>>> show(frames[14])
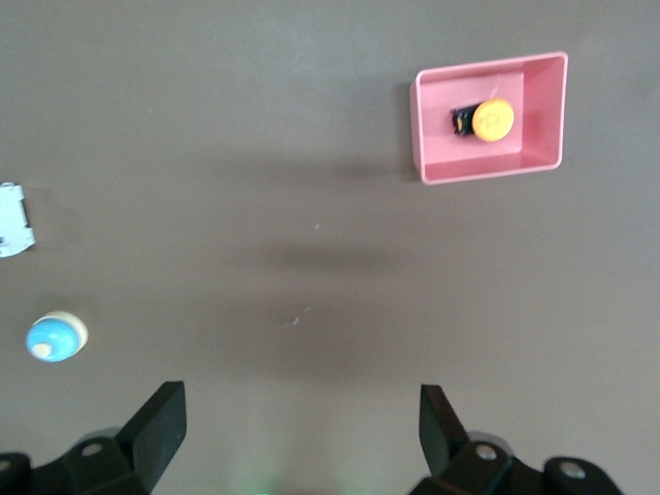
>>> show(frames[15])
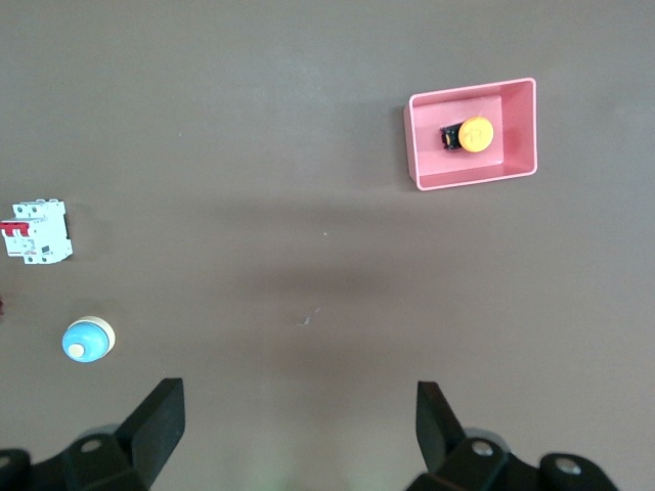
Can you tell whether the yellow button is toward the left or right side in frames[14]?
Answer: right
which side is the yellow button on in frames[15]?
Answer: right
